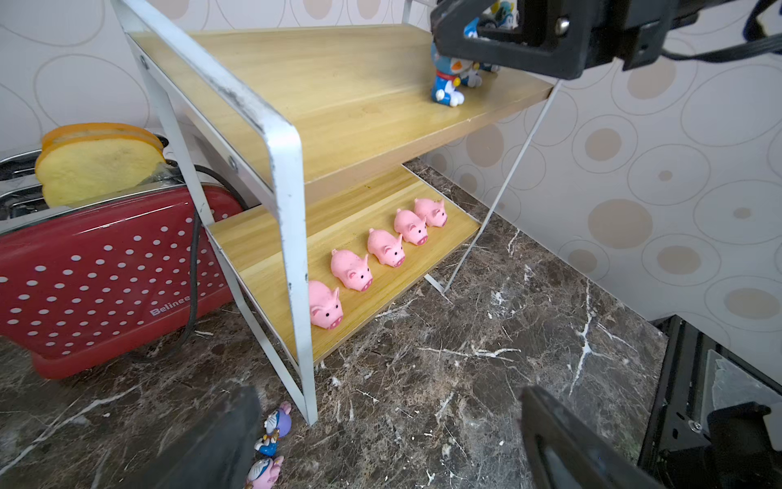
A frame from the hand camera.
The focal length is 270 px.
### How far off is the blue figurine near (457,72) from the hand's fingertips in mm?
180

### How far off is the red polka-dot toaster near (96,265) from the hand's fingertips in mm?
346

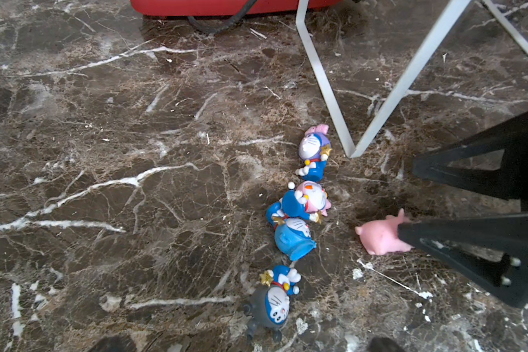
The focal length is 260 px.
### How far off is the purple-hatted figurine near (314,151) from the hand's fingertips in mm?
182

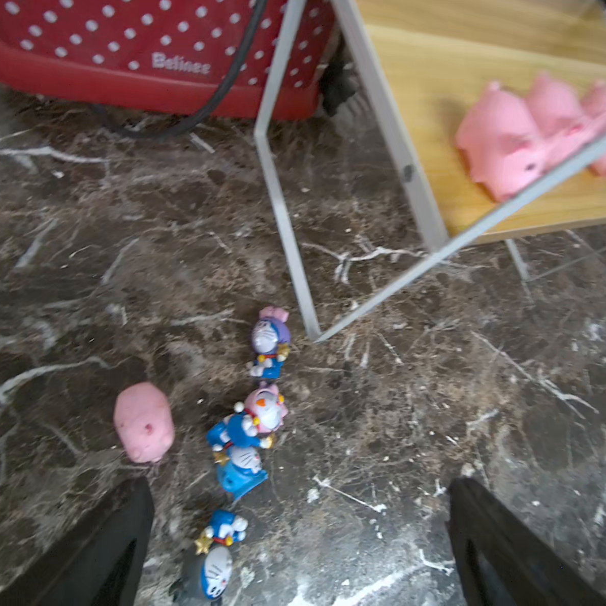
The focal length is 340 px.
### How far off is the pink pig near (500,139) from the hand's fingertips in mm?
157

